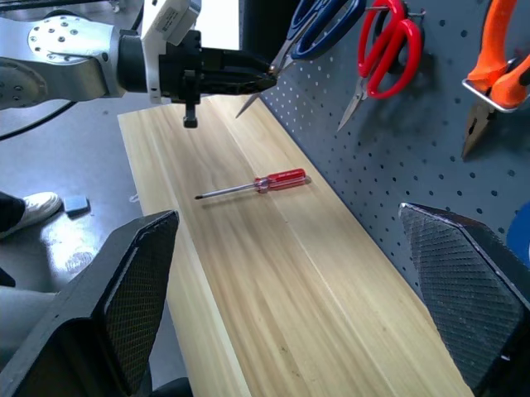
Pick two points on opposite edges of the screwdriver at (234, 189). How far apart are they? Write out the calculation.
Actual size: about 18.9 cm
Opposite edges: (195, 198), (307, 175)
Size in pixels = sqrt((307 - 195)^2 + (198 - 175)^2) = 114 px
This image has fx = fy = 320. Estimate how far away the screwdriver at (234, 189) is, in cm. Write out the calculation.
Distance from the camera = focal length * actual size / size in pixels = 320 * 18.9 / 114 = 53.1 cm
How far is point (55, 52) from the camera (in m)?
0.27
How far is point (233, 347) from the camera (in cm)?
35.8
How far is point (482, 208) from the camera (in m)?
0.29
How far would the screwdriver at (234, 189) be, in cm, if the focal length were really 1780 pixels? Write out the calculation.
Distance from the camera = focal length * actual size / size in pixels = 1780 * 18.9 / 114 = 295.1 cm
